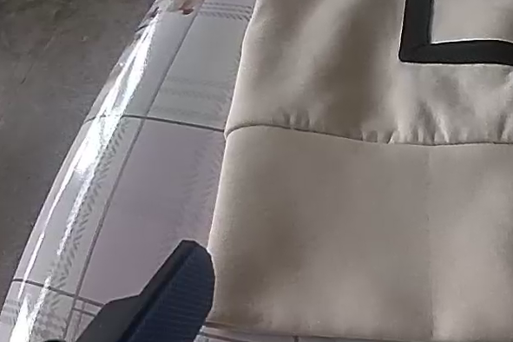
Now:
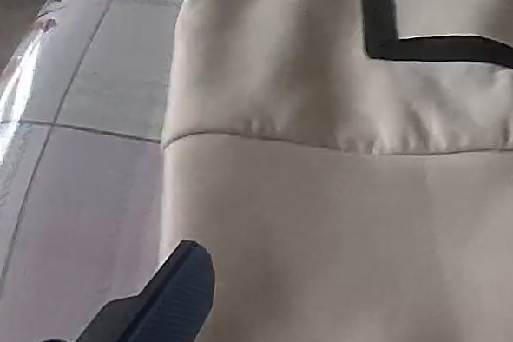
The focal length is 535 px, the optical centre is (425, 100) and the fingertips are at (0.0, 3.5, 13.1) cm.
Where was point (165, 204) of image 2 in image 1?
[220, 180]
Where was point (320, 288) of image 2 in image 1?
[327, 248]
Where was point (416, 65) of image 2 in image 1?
[439, 67]
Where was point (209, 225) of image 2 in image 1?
[249, 196]
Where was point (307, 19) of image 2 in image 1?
[352, 27]
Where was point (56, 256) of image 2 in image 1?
[139, 216]
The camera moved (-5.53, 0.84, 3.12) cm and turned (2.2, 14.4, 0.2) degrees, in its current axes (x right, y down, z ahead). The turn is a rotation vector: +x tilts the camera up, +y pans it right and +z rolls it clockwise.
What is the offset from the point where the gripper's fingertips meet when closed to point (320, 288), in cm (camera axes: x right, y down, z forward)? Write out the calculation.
Same point in image 1: (327, 248)
Lens distortion: significant, but it mostly cancels in the depth
Without the rotation = (327, 248) rotated by (-2.2, -14.4, -0.2) degrees = (176, 285)
Parallax in x = 176 - 320 = -144 px
Pixels from centre = 176 - 425 = -249 px
Depth = (focal length × move right - pixels from centre × move ahead) / parallax = (535 × (-5.53) - (-249) × 3.12) / (-144) = (-2958.55 - (-776.88)) / (-144) = -2181.67 / (-144) = 15.2 cm
Right of the camera ≈ -3.1 cm
Down from the camera ≈ 5.6 cm
From the fingertips = (right, down, depth) - fingertips = (-3.1, 5.6, 15.2) - (0.0, 3.5, 13.1) = (-3.1, 2.1, 2.1) cm
Between the fingers? no
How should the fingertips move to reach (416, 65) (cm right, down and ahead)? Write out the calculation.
Same point in image 1: (439, 67)
Lens distortion: small
Without the rotation = (439, 67) rotated by (-2.2, -14.4, -0.2) degrees = (302, 87)
Parallax in x = 302 - 416 = -114 px
Pixels from centre = 302 - 425 = -123 px
Depth = (focal length × move right - pixels from centre × move ahead) / parallax = (535 × (-5.53) - (-123) × 3.12) / (-114) = (-2958.55 - (-383.76)) / (-114) = -2574.79 / (-114) = 22.6 cm
Right of the camera = (x - centre x) × depth / focal length = (416 - 425) × 22.6 / 535 = -0.4 cm
Down from the camera = (y - centre y) × depth / focal length = (65 - 100) × 22.6 / 535 = -1.5 cm
From the fingertips = (right, down, depth) - fingertips = (-0.4, -1.5, 22.6) - (0.0, 3.5, 13.1) = (-0.4, -5.0, 9.5) cm
Between the fingers? no
